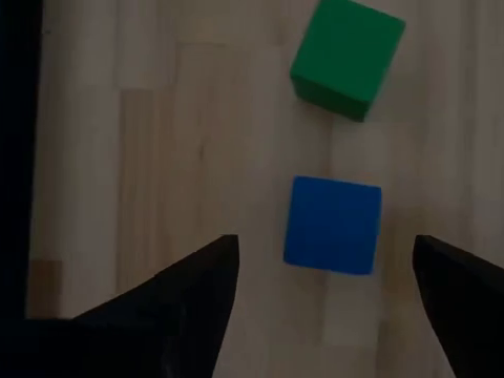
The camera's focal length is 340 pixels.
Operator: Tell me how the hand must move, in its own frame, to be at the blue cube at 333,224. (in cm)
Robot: Right by 0.1 centimeters, up by 0.9 centimeters and forward by 0.2 centimeters
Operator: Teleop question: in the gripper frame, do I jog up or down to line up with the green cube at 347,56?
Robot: Up
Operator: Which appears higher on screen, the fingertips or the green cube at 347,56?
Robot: The green cube at 347,56
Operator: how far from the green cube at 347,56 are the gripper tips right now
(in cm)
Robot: Around 6.4 centimeters
